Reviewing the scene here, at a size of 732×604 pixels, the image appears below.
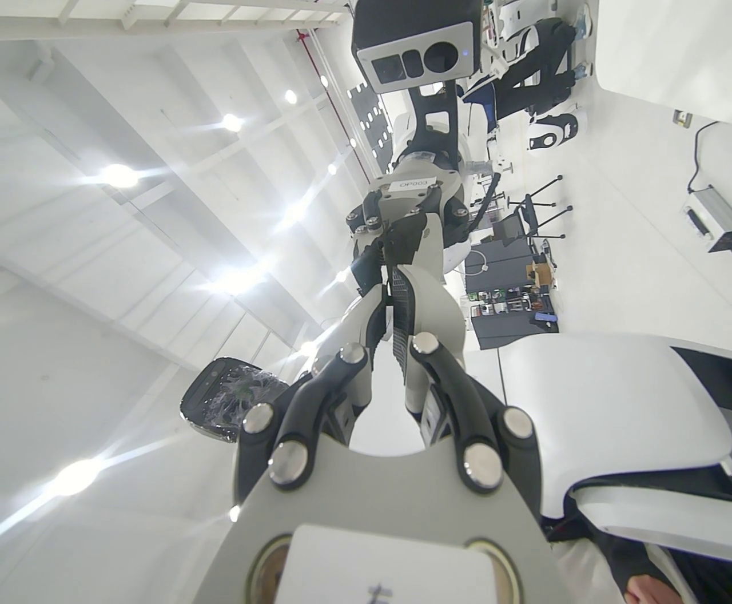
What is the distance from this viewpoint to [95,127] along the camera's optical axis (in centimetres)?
367.1

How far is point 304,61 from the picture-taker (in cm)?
621.7

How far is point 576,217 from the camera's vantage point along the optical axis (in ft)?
9.165

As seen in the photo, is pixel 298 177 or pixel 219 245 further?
pixel 298 177

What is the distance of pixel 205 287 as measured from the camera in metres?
4.551

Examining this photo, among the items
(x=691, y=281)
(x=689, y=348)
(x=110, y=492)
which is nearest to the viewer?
(x=689, y=348)

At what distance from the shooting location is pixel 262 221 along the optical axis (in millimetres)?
5186

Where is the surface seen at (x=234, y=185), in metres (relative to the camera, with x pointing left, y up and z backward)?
(2.926, 1.848, -4.834)

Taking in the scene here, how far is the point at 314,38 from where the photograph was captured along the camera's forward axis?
243.07 inches

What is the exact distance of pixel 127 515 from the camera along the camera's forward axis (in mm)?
3519

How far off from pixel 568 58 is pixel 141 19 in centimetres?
610.2

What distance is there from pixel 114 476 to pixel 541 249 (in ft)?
24.280

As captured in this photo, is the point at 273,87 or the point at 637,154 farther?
the point at 273,87

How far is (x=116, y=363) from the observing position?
3.782 meters

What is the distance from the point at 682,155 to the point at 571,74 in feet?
4.469

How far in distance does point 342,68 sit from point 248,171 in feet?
12.471

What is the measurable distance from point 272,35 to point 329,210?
3775 mm

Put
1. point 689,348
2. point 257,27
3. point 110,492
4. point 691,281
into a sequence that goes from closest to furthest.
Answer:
point 689,348, point 691,281, point 110,492, point 257,27

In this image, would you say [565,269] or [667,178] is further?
[565,269]

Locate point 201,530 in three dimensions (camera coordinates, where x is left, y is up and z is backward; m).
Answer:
(3.087, -4.100, -4.214)

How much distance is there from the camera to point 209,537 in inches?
168.71

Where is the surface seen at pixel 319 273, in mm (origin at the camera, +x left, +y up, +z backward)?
(1620, 228, -6035)

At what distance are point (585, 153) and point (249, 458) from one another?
3145 millimetres
